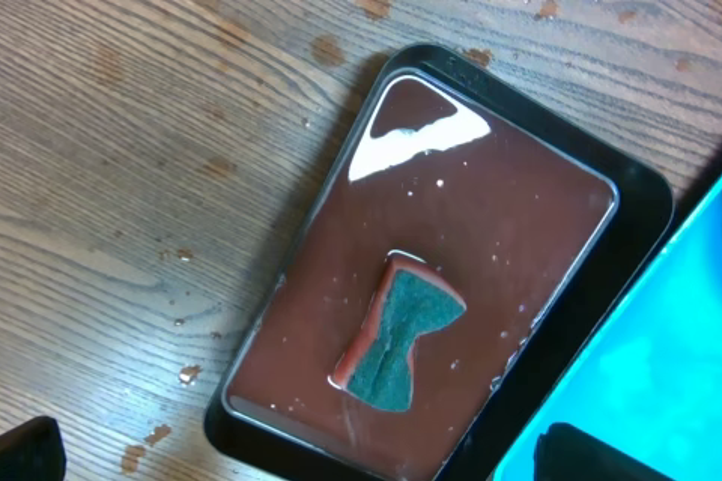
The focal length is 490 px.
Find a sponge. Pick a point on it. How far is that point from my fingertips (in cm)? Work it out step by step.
Where the fingertips would meet: pixel (297, 444), depth ≈ 9.5 cm
Sponge: pixel (417, 305), depth ≈ 29.8 cm
Ahead = object depth - fingertip depth = 29.8 - 9.5 = 20.3 cm
Right of the fingertips ≈ 7.1 cm
Down from the fingertips ≈ -1.3 cm
Straight-line distance = √(ahead² + right² + down²) = √(20.3² + 7.1² + (-1.3)²) = 21.5 cm
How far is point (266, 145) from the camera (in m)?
0.300
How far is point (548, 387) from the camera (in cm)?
31.1
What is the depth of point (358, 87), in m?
0.293
